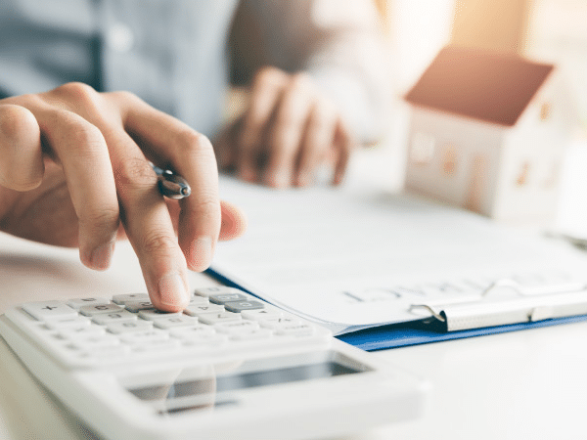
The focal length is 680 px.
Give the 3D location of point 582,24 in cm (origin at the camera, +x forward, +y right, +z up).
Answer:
(552, 237, 160)

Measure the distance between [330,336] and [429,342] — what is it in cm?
9

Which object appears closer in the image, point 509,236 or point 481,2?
point 509,236

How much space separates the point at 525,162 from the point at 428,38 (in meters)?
1.76

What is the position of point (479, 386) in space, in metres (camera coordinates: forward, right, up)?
(0.36, 0.10, -0.09)

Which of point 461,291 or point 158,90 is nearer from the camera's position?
point 461,291

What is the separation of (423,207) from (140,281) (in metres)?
0.40

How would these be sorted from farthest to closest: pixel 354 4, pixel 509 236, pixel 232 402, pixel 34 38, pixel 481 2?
pixel 481 2 > pixel 354 4 > pixel 34 38 > pixel 509 236 > pixel 232 402

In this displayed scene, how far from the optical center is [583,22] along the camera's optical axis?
5.52m

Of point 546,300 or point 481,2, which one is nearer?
point 546,300

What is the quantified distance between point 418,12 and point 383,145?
1119 mm

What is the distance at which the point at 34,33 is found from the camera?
3.47 ft

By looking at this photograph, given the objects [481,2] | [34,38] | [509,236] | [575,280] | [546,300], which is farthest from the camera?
[481,2]

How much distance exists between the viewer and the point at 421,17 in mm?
2373

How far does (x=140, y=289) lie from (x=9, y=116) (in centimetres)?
14

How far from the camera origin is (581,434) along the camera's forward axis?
31 centimetres

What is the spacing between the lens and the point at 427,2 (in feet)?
7.70

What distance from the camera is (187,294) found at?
38 cm

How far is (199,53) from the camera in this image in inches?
51.1

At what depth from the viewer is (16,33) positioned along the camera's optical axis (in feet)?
3.43

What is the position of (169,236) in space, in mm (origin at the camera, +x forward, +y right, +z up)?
(411, -74, -10)

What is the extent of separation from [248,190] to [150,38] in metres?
0.51

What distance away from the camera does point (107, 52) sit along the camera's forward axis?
1.10 metres
